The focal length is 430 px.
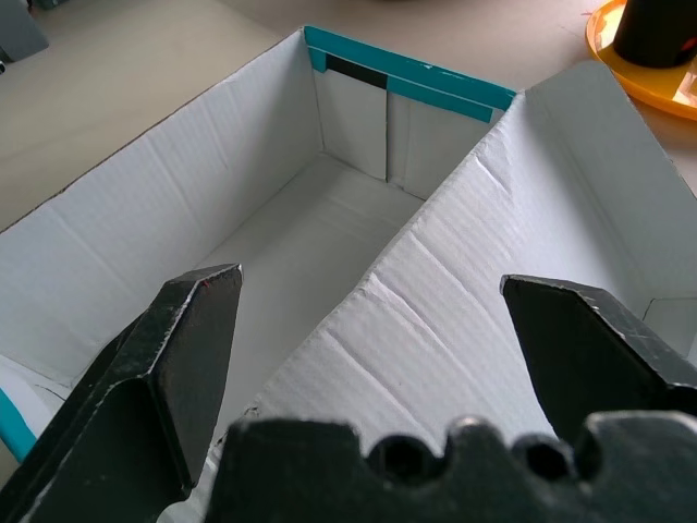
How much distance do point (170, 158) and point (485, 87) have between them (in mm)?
158

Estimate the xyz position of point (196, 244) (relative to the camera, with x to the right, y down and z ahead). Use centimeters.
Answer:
(-9.0, -1.0, 26.2)

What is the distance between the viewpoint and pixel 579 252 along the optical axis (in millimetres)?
188

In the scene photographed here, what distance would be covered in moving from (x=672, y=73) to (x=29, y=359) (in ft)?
1.53

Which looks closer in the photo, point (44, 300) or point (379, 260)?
point (379, 260)

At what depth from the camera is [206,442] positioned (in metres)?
0.07

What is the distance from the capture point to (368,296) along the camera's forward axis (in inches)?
4.99

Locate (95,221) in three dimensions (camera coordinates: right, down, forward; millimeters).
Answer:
(-119, -19, 205)

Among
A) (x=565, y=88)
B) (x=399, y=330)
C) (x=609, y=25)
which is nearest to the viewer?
(x=399, y=330)

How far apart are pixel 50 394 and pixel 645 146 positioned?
288mm

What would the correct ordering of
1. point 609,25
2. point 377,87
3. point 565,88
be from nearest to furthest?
1. point 565,88
2. point 377,87
3. point 609,25

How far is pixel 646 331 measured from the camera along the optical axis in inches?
2.55

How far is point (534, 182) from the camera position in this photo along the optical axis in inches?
7.00

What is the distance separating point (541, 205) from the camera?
7.00 inches

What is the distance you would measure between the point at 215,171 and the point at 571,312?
214 millimetres

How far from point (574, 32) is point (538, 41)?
3.7cm

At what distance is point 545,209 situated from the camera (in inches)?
7.04

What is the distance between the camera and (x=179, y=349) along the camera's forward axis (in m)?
0.06

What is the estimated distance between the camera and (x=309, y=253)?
0.26 metres

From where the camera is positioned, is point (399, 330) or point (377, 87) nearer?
point (399, 330)

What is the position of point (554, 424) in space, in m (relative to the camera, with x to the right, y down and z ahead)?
(0.039, 0.030, 0.079)

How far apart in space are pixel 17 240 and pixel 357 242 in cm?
16.9

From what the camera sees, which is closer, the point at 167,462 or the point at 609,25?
the point at 167,462
